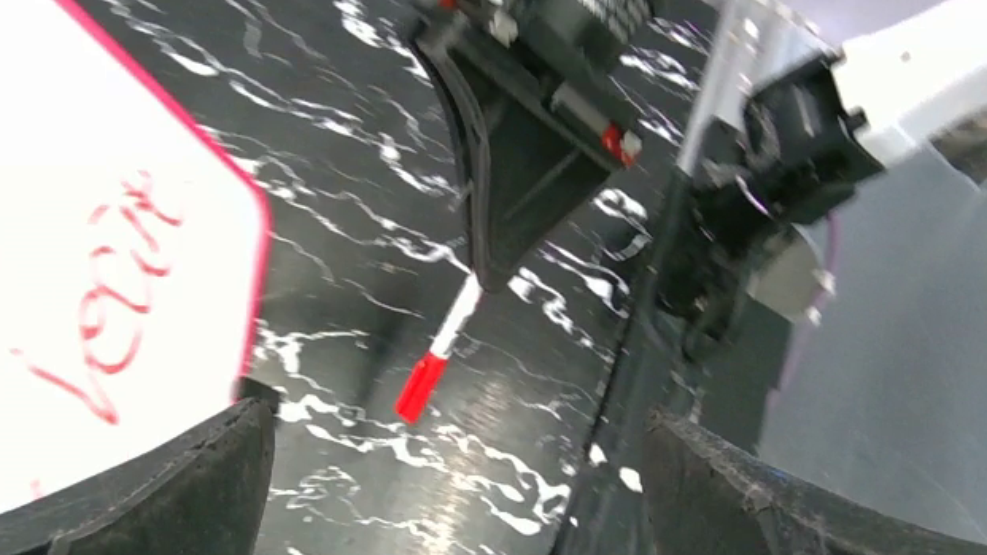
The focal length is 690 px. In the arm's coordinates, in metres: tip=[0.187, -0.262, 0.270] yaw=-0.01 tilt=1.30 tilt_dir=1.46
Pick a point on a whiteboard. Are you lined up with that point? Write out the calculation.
Whiteboard: at (37, 225)
Where the gripper would land, going straight down: (306, 540)
Offset right in the picture ≈ -0.126 m
Offset up in the picture ≈ 0.097 m
Picture right, in the arm's axes = (cos(yaw), sin(yaw)) = (cos(-0.01), sin(-0.01)) = (1.000, -0.010)
Picture up, in the arm's axes = (-sin(yaw), cos(yaw)) = (0.010, 1.000)
Move = offset right · picture right + offset up · picture up = -0.126 · (1.000, -0.010) + 0.097 · (0.010, 1.000) = (-0.125, 0.098) m
Target = tip + move = (0.187, -0.262) + (-0.125, 0.098) = (0.062, -0.164) m
Length of the move = √((-0.125)² + 0.098²) = 0.159 m
Lined up (within 0.02 m)? 0.159 ≥ 0.02, so no
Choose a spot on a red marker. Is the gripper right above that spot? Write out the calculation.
Red marker: at (421, 384)
Where the gripper would land, going straight down: (306, 540)
Offset right in the picture ≈ 0.044 m
Offset up in the picture ≈ 0.072 m
Picture right, in the arm's axes = (cos(yaw), sin(yaw)) = (cos(-0.01), sin(-0.01)) = (1.000, -0.010)
Picture up, in the arm's axes = (-sin(yaw), cos(yaw)) = (0.010, 1.000)
Move = offset right · picture right + offset up · picture up = 0.044 · (1.000, -0.010) + 0.072 · (0.010, 1.000) = (0.045, 0.072) m
Target = tip + move = (0.187, -0.262) + (0.045, 0.072) = (0.232, -0.190) m
Length of the move = √(0.045² + 0.072²) = 0.085 m
Lined up (within 0.02 m)? 0.085 ≥ 0.02, so no
